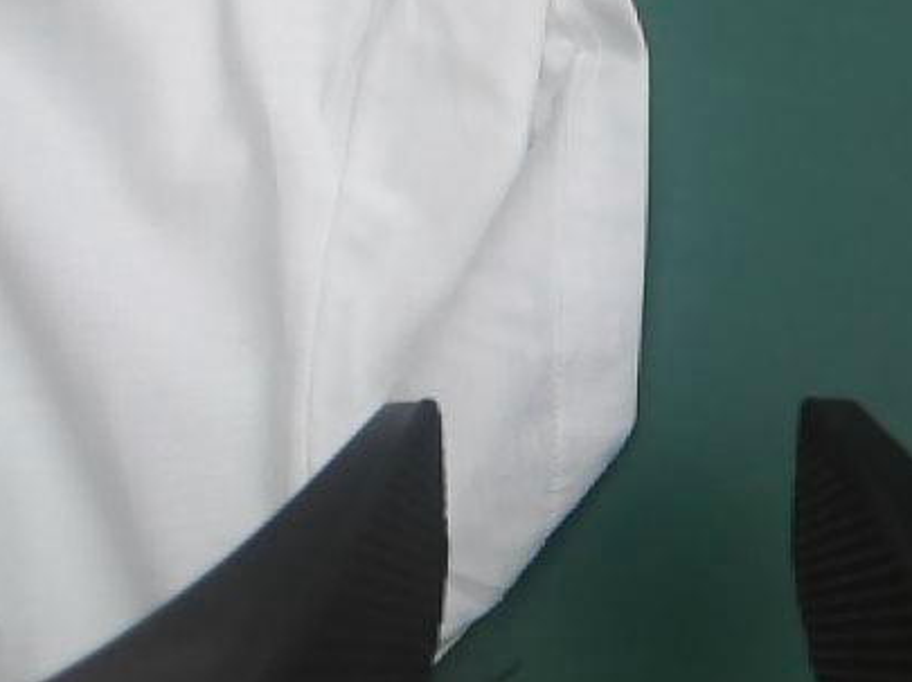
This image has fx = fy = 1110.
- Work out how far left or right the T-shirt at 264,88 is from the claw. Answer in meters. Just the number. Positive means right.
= -0.100
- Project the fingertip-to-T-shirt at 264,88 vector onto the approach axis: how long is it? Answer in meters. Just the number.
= 0.214
